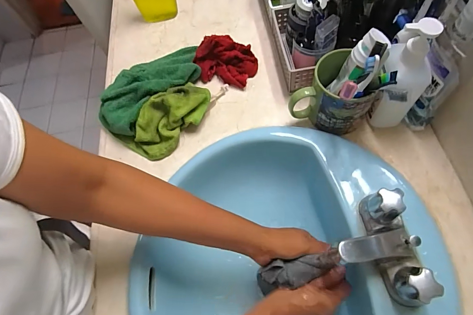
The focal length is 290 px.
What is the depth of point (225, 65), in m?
0.544
